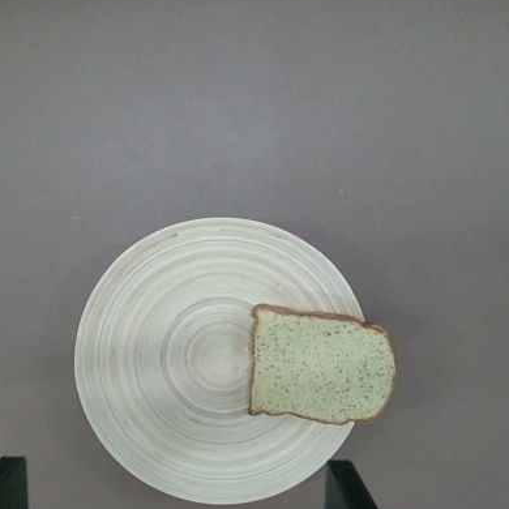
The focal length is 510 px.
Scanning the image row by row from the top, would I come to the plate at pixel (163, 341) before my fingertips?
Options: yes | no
yes
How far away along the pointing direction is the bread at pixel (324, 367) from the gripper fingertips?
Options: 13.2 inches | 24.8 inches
13.2 inches
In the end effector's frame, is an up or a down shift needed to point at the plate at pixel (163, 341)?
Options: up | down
down
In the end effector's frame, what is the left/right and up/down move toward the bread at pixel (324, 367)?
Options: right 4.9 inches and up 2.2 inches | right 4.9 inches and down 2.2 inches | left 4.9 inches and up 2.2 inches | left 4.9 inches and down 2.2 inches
right 4.9 inches and down 2.2 inches
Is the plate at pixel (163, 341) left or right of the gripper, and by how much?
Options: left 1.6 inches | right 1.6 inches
left 1.6 inches
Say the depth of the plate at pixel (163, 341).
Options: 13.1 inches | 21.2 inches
21.2 inches
